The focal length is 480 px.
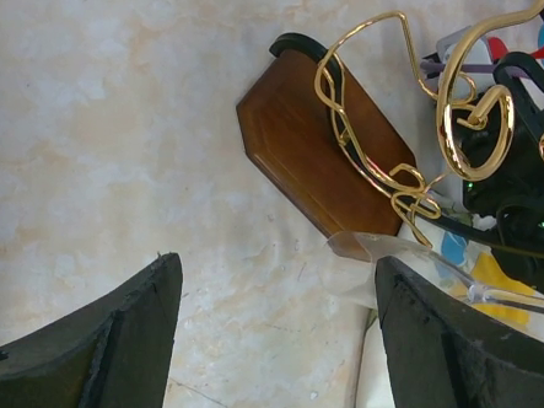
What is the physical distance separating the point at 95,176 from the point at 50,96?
63 millimetres

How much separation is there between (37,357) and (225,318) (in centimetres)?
34.0

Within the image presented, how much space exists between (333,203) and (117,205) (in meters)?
0.20

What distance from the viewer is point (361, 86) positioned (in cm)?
47.1

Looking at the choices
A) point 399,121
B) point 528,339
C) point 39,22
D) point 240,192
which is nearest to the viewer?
point 528,339

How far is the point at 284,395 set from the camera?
43.8 cm

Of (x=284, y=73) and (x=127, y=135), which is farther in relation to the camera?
(x=284, y=73)

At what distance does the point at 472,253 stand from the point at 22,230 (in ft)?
1.41

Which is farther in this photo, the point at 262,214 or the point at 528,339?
the point at 262,214

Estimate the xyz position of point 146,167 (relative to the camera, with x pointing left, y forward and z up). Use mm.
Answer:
(97, 374, 28)

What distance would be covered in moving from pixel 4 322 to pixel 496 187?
0.41m

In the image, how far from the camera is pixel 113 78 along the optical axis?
361mm

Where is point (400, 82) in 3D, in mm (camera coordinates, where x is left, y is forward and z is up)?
(-139, 517, 131)

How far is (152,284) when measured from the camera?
0.387 feet

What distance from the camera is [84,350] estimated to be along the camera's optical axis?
79 mm

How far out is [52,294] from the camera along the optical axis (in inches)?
13.29

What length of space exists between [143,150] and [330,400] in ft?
0.97

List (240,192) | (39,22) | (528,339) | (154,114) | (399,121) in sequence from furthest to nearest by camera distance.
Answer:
(399,121), (240,192), (154,114), (39,22), (528,339)

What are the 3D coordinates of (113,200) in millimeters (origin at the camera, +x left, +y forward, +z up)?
(119, 360, 2)

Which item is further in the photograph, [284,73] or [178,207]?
[284,73]

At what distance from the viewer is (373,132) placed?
1.559ft

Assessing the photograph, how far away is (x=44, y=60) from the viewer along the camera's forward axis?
0.34 meters

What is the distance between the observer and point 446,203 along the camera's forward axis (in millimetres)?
517
